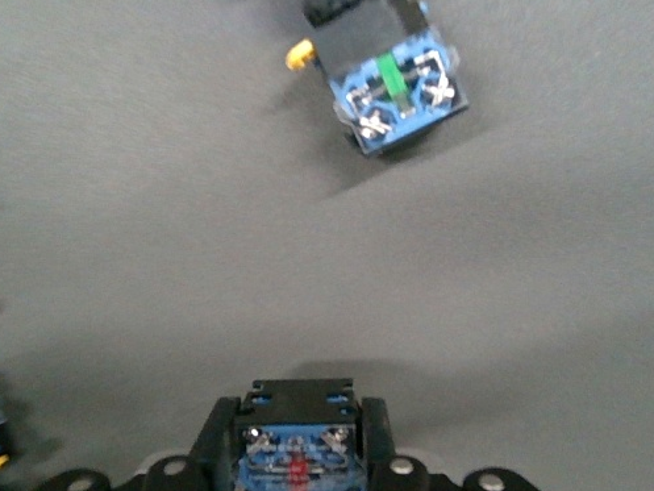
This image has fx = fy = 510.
depth diff the spot at pixel (140, 204) - the dark-bodied button at (296, 457)	3.9 centimetres
the spot at pixel (602, 11) depth value	16.4 centimetres
farther one between the spot at pixel (440, 353) and the spot at pixel (437, 478)	The spot at pixel (440, 353)
